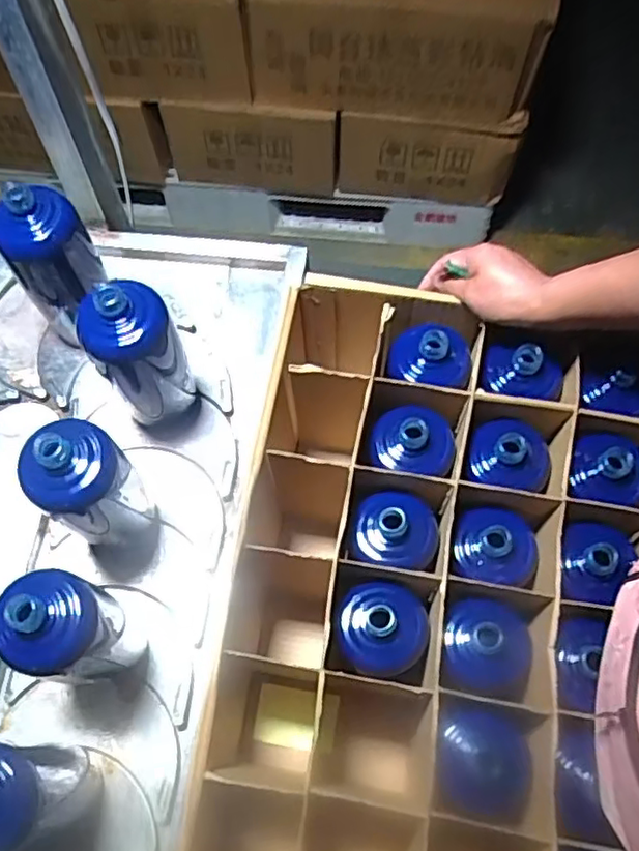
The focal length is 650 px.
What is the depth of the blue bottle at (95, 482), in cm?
59.1
